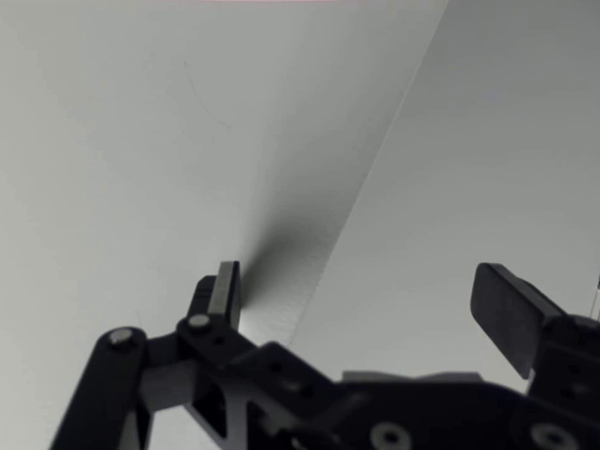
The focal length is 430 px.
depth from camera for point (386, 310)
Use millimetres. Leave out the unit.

596

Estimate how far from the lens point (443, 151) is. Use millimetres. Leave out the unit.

637

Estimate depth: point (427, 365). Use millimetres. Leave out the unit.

627

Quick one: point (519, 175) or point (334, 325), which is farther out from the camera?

point (519, 175)

